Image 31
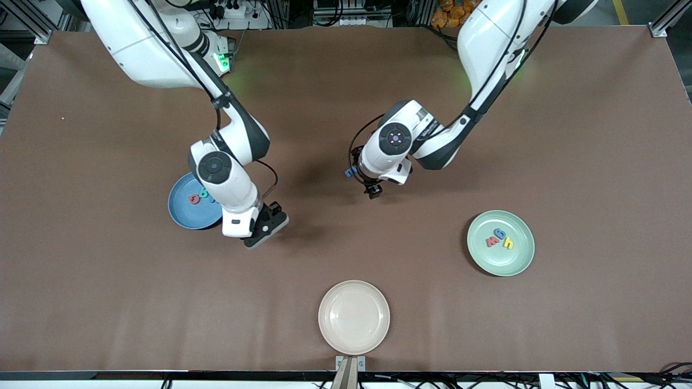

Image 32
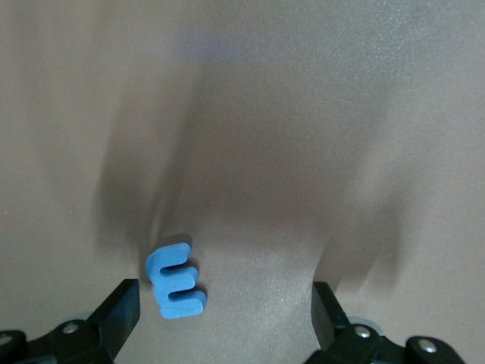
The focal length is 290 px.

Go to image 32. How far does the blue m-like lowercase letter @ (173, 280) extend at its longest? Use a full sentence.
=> The span of the blue m-like lowercase letter @ (173, 280) along its longest direction is 3.8cm.
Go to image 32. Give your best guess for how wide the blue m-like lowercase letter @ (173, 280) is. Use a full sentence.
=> The real width of the blue m-like lowercase letter @ (173, 280) is roughly 2.4cm.
